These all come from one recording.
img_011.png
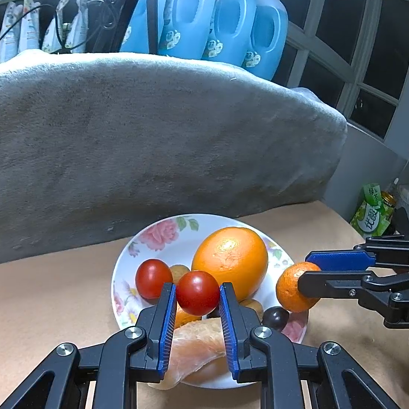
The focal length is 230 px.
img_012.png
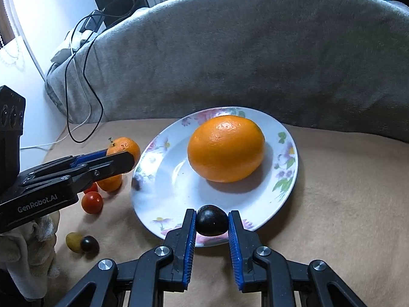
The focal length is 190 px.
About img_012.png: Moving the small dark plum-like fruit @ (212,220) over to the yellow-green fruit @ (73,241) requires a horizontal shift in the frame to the left.
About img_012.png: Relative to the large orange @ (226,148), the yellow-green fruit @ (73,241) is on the left in the image.
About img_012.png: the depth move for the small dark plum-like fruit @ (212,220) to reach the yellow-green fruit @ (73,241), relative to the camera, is farther
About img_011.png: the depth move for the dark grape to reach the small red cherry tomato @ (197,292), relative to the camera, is closer
